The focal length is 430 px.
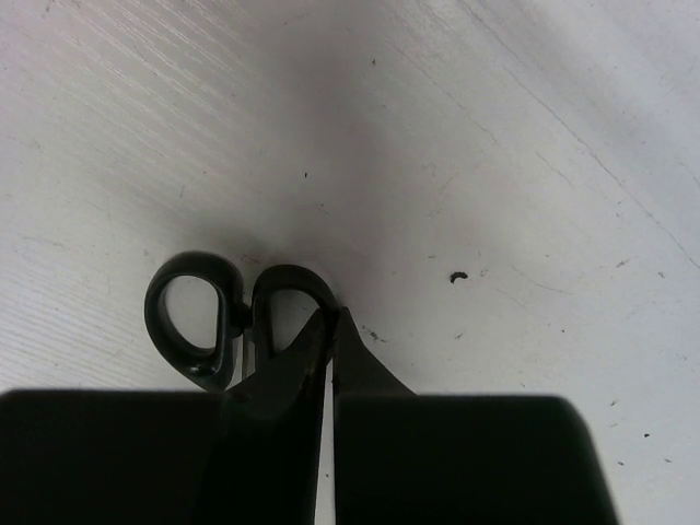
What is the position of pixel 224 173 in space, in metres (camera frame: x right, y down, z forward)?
(-0.034, -0.026, 0.117)

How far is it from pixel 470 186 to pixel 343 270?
4.6cm

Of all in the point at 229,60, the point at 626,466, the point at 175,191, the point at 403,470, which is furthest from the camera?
the point at 626,466

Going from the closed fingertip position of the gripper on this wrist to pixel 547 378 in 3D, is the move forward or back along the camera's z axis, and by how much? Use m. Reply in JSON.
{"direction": "forward", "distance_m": 0.020}

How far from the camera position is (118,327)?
0.152 meters

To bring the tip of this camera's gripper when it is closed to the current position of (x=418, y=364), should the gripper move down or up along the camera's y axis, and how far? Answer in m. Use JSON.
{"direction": "down", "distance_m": 0.020}

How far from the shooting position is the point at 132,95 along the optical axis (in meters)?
0.105

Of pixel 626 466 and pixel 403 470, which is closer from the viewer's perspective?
pixel 403 470

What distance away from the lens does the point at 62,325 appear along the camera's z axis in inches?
5.95

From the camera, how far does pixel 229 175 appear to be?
0.117 m

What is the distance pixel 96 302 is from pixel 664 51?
0.177 metres

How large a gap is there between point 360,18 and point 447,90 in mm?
27

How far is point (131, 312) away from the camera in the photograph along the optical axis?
0.147 meters

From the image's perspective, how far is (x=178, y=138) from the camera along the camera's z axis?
0.365ft

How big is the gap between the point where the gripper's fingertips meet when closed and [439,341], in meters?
0.041

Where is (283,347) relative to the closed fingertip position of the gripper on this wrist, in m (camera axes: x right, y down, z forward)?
(-0.018, 0.012, 0.007)

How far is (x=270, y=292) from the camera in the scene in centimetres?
13.8

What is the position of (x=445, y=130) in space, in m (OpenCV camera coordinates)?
(0.025, -0.036, 0.110)

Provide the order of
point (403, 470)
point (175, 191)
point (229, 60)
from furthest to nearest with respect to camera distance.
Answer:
point (175, 191), point (229, 60), point (403, 470)

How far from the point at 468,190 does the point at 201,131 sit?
0.074m

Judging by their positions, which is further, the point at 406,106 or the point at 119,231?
the point at 119,231

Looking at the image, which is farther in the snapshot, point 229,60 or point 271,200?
point 271,200

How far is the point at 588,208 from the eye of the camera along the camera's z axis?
12.4 centimetres

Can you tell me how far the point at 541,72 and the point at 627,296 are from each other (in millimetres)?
85

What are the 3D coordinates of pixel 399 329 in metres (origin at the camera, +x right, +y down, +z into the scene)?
(0.018, 0.022, 0.153)

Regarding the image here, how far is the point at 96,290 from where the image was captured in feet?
0.464

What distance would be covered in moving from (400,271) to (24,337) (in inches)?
5.44
